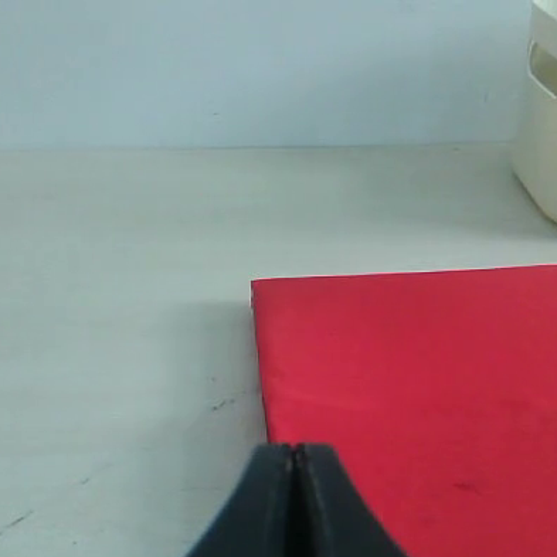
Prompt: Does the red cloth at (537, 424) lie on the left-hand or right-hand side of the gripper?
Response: Right.

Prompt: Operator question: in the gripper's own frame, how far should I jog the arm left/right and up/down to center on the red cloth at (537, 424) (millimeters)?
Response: 125 mm right, then 109 mm down.

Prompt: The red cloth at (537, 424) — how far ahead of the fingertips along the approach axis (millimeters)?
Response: 214 mm.

